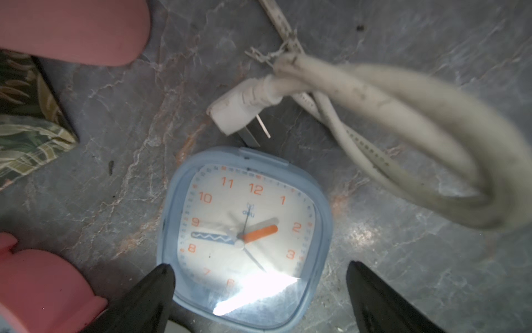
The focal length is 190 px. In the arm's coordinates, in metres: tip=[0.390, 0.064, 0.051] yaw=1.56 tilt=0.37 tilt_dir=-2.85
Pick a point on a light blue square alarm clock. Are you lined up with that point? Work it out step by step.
Light blue square alarm clock: pixel (246, 230)
Going straight down, the gripper lands at: (264, 258)
Error right in the image ≈ -0.010 m
Error up in the image ≈ 0.015 m
Image right, in the arm's axes = (cos(yaw), sin(yaw)) = (cos(1.56), sin(1.56)) = (0.011, 1.000)
Image up, in the arm's axes = (-sin(yaw), cos(yaw)) = (-1.000, 0.011)
Move = error right × image right + error up × image up = -0.010 × (0.011, 1.000) + 0.015 × (-1.000, 0.011) = (-0.015, -0.010) m
Target = tip + move = (0.390, 0.064) + (-0.015, -0.010) = (0.375, 0.054) m
Length of the move = √((-0.015)² + (-0.010)²) = 0.018 m
Lined up (within 0.02 m)? 0.018 < 0.02, so yes
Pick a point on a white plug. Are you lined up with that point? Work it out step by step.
White plug: pixel (233, 110)
Going straight down, the gripper lands at: (264, 258)
Error right in the image ≈ -0.014 m
Error up in the image ≈ 0.076 m
Image right, in the arm's axes = (cos(yaw), sin(yaw)) = (cos(1.56), sin(1.56)) = (0.011, 1.000)
Image up, in the arm's axes = (-sin(yaw), cos(yaw)) = (-1.000, 0.011)
Move = error right × image right + error up × image up = -0.014 × (0.011, 1.000) + 0.076 × (-1.000, 0.011) = (-0.076, -0.013) m
Target = tip + move = (0.390, 0.064) + (-0.076, -0.013) = (0.314, 0.051) m
Length of the move = √((-0.076)² + (-0.013)²) = 0.077 m
Lined up (within 0.02 m)? 0.077 ≥ 0.02, so no
